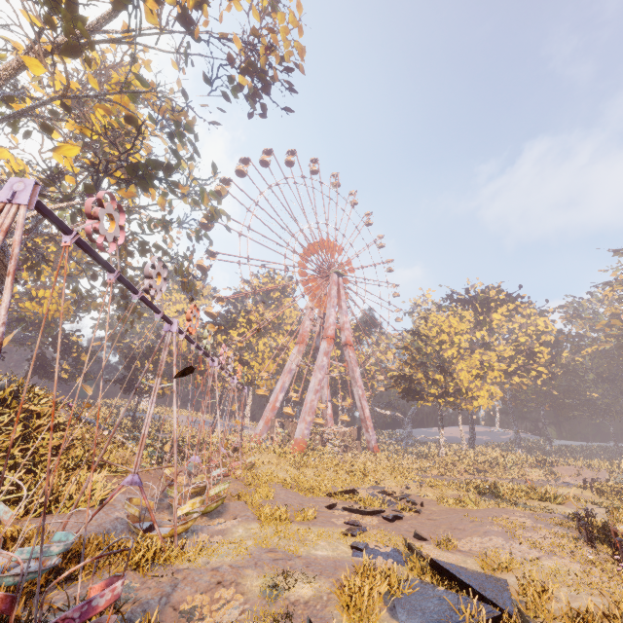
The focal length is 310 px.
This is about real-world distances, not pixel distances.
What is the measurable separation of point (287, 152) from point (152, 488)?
5066 cm

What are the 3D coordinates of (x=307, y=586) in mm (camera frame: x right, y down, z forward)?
(-100, 6269, 7102)

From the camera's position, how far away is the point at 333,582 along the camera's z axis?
7297 millimetres

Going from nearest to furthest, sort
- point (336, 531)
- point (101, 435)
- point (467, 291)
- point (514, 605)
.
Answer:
point (514, 605) < point (336, 531) < point (101, 435) < point (467, 291)

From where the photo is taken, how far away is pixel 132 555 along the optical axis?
24.6 ft

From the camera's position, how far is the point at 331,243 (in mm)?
53156

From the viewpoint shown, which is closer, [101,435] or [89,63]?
[89,63]

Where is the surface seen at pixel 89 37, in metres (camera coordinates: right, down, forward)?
(-8.81, -10.86, 12.34)

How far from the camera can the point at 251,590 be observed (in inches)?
275

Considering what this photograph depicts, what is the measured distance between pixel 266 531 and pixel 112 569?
4396mm

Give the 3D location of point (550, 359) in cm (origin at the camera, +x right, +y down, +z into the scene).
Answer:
(5447, 1098, 7100)

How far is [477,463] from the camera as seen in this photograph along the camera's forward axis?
1555 inches

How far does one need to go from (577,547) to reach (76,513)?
16392mm

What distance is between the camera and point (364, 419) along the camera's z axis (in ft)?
147

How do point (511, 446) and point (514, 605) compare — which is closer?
point (514, 605)

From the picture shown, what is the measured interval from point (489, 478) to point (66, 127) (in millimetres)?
50197

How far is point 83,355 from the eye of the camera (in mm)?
47375

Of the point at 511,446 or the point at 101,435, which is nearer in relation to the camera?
the point at 101,435

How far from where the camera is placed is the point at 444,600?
6461mm

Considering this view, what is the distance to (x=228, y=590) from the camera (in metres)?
6.86

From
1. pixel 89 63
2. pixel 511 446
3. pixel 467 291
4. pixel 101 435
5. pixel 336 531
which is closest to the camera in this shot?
pixel 336 531

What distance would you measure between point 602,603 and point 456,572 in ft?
9.67

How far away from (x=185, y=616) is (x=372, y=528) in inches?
302
